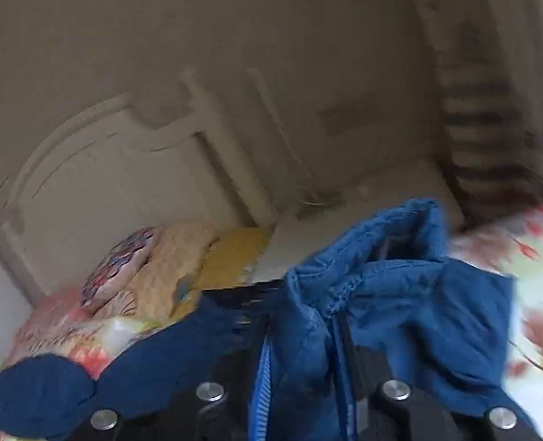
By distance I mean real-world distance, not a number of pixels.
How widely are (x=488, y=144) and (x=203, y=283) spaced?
2.632 feet

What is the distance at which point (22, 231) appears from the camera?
5.207 feet

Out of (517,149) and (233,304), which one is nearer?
(233,304)

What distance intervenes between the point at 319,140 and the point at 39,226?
1.43 metres

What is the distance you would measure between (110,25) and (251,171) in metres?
0.75

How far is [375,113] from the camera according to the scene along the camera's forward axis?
36.87 inches

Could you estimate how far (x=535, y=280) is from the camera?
0.22 m

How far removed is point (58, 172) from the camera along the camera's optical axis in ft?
4.29

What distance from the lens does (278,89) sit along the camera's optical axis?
0.98 m

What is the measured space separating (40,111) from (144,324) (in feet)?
4.09

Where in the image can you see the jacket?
(396, 296)

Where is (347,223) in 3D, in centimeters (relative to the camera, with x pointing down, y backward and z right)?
(0.6, -82.0, 17.8)

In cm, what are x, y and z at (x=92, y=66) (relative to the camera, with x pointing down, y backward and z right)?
(-57.3, -110.0, -67.4)

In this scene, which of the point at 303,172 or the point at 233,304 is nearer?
the point at 233,304

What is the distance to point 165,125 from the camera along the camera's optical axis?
3.681ft

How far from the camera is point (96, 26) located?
1.02 meters

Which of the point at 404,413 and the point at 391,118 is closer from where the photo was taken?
the point at 404,413

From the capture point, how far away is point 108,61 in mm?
1075
